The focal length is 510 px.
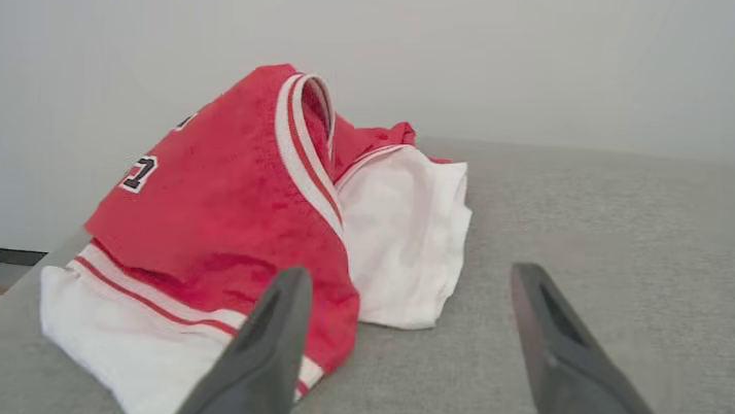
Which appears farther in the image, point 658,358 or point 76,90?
point 76,90

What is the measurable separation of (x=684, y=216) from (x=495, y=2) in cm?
33.5

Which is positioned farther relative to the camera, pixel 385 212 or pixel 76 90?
pixel 76 90

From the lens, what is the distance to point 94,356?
9.81 inches

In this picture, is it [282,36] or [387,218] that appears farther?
[282,36]

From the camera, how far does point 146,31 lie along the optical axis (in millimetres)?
594

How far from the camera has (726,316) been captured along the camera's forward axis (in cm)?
24.1

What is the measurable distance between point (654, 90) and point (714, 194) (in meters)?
0.296

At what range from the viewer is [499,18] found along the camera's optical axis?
0.550m

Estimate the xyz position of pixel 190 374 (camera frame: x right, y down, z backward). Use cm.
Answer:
(-7.7, 7.3, -23.1)

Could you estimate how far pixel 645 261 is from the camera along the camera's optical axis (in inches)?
11.01

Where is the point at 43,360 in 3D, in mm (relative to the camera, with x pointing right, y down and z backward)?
(-171, 81, -282)

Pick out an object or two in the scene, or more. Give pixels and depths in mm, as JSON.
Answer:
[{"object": "garment", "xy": [224, 220], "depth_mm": 247}]

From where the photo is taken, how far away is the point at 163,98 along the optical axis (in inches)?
24.96

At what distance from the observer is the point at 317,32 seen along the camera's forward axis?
0.578 meters

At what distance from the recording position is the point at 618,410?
0.065 meters

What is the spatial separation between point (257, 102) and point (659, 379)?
227 mm

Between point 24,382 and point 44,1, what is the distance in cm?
48.1
